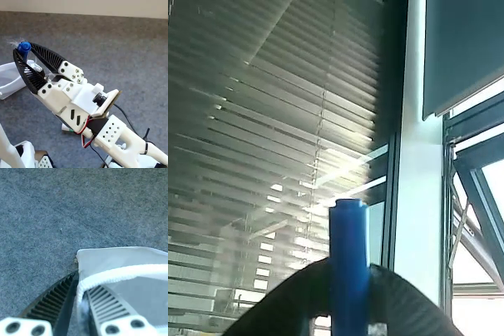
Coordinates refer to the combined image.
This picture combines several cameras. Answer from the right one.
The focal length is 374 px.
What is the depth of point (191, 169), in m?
0.643
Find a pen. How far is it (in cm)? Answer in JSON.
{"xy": [348, 265], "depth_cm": 11.9}
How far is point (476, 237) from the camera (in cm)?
103.0
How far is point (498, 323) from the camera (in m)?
1.036
